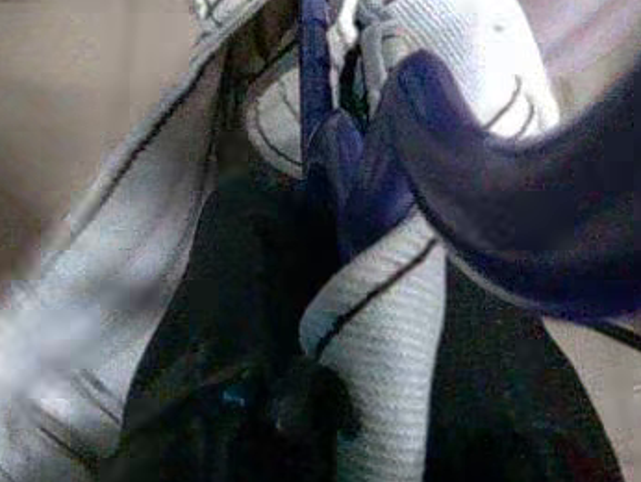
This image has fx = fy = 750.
distance from camera to the spot at pixel [417, 267]?
Answer:
6.3 cm
What distance separates the spot at pixel [410, 264] from the spot at pixel [512, 351]?
Answer:
1.1 cm
Estimate how far from the lens the spot at pixel [436, 380] is.
Answer:
6.2 cm
Tell me the distance between the camera and the spot at pixel [351, 141].
Answer:
8.0 cm
Please determine how far apart the spot at pixel [436, 380] and the spot at pixel [263, 241] are.
Answer:
2.0 cm
